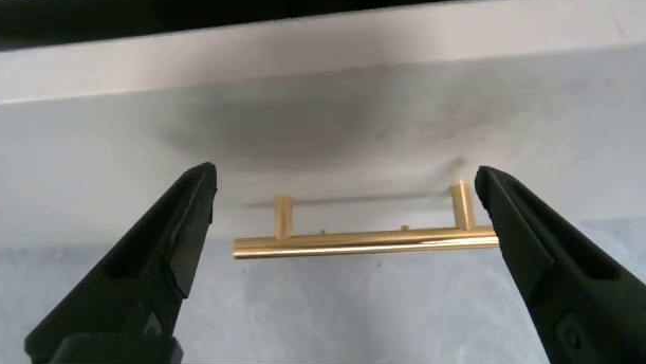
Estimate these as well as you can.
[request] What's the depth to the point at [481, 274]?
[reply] 57.8 centimetres.
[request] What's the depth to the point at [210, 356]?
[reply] 61.7 centimetres.
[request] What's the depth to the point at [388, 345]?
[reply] 56.8 centimetres.
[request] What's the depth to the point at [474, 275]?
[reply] 57.9 centimetres.
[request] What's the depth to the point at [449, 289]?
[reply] 58.0 centimetres.
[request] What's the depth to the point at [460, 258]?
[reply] 58.8 centimetres.
